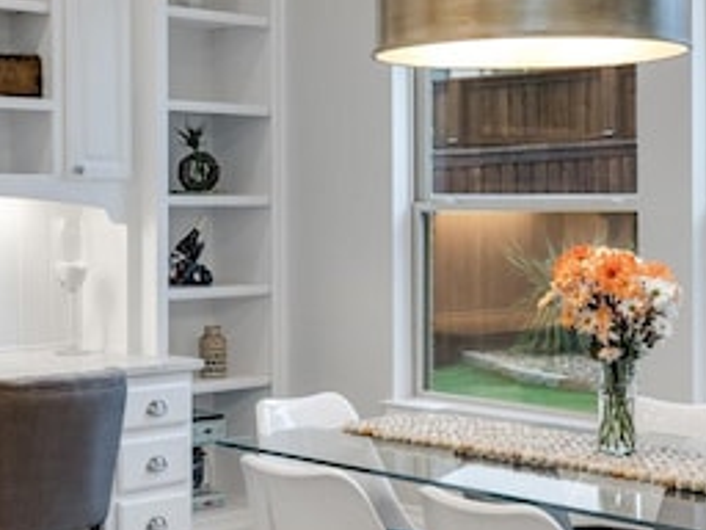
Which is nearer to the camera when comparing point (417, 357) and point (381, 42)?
point (381, 42)

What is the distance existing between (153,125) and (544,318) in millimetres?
1583

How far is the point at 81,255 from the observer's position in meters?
5.37

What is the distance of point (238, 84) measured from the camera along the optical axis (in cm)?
581

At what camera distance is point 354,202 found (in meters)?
5.54

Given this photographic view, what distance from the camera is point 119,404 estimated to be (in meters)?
4.42

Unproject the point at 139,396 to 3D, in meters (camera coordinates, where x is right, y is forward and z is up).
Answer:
(-0.74, 4.91, -0.45)

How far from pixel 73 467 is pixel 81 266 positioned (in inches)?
42.2

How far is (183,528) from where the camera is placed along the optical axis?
5089 mm

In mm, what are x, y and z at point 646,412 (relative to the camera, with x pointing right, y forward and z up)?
(772, 3875, -389)

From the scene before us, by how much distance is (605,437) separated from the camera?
10.9 ft

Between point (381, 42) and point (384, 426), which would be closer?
point (381, 42)

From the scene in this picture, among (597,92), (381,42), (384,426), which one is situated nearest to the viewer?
(381,42)

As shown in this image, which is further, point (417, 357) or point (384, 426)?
point (417, 357)

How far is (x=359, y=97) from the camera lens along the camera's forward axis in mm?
5491

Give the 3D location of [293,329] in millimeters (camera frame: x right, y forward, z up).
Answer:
(-242, 5777, -261)

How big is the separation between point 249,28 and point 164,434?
1.73 m

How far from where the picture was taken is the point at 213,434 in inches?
224

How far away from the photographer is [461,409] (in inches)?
211

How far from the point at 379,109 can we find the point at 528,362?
1.10 m

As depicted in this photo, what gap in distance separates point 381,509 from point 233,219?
91.9 inches

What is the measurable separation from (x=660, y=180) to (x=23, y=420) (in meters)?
2.14

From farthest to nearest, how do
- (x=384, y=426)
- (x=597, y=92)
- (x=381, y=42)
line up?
(x=597, y=92)
(x=384, y=426)
(x=381, y=42)
